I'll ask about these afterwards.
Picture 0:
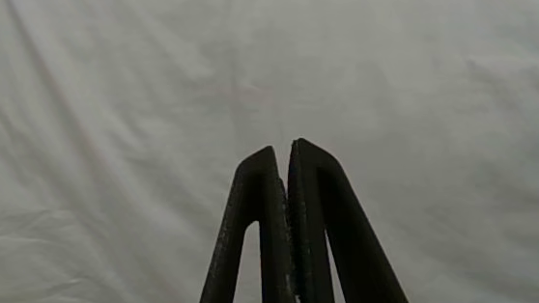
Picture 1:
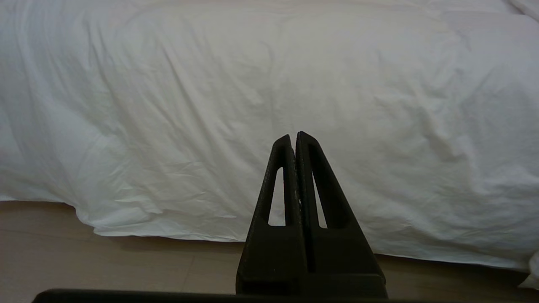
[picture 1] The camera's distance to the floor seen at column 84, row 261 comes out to 76.4cm.
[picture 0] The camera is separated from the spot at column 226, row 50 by 47.5cm.
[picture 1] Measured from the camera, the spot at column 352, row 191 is 50.4cm away.
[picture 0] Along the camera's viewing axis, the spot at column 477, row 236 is 49.1cm out.
